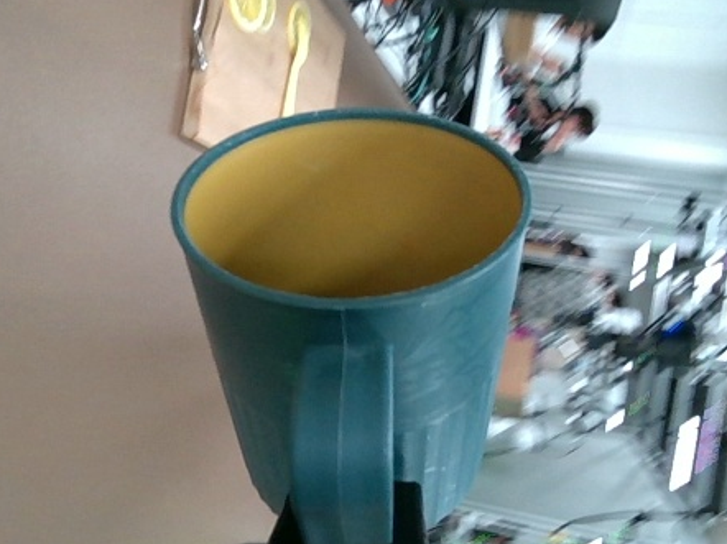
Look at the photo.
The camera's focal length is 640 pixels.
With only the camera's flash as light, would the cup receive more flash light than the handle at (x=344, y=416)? No.
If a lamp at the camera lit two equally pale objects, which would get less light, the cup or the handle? The cup.
